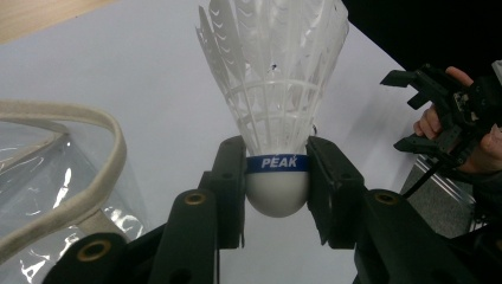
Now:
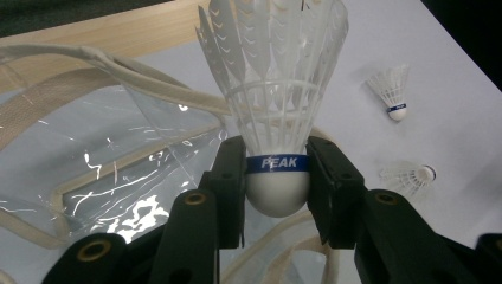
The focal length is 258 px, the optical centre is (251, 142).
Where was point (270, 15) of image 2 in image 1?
moved
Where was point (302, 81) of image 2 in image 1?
moved
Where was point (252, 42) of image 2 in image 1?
moved
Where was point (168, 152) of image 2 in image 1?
out of view
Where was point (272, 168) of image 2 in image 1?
moved
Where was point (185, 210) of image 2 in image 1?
on the gripper
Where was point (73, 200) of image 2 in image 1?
out of view
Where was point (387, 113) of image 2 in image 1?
hidden
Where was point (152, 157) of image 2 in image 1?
out of view
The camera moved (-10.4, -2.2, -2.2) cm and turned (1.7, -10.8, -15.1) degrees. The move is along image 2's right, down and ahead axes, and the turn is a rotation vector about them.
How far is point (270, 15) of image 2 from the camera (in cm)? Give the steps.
Match in image 1: it moved, so can't triangulate
Estimated depth ~ 7.2 cm
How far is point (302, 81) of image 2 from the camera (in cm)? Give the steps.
Match in image 1: it moved, so can't triangulate
Estimated depth ~ 7.8 cm
